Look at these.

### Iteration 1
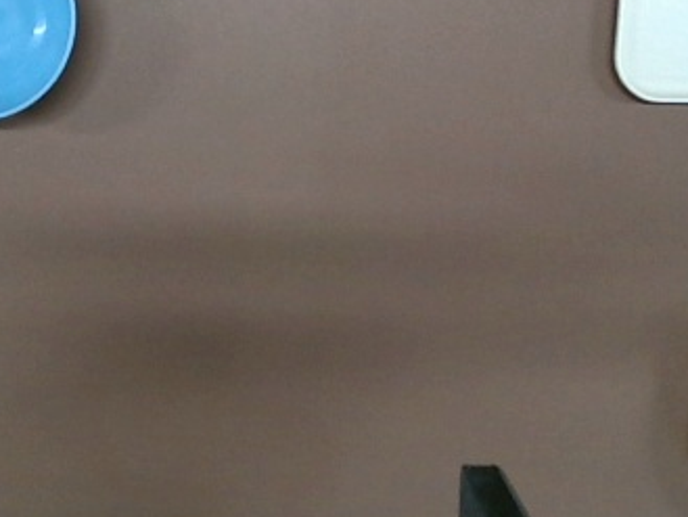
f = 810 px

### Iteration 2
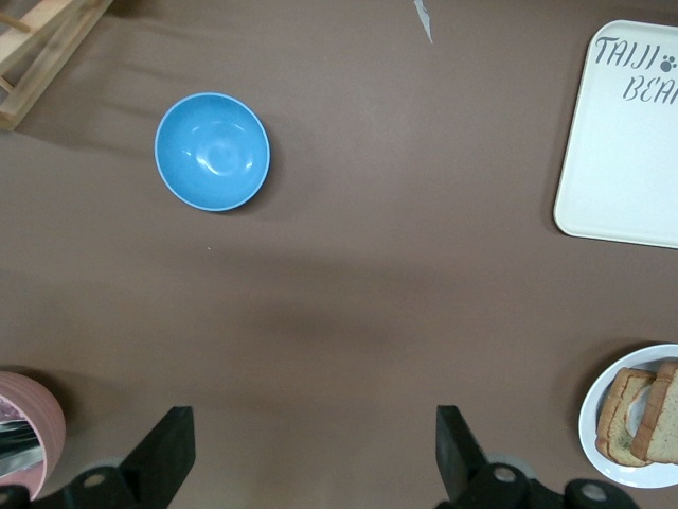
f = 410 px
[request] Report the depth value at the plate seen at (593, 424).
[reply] The plate seen at (593, 424) sits about 57.9cm away.
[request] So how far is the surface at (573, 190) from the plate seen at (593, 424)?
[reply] Around 33.3cm.
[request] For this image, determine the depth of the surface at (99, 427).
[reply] Looks like 59.8cm.
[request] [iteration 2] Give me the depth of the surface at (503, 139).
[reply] Depth: 52.6cm.
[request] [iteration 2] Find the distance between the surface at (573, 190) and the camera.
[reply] That's 53.7cm.
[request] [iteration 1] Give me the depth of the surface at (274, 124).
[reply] About 56.8cm from the camera.
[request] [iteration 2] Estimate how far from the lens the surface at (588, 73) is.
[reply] The camera is 51.0cm from the surface at (588, 73).
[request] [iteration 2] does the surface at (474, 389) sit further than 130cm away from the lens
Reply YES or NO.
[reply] NO
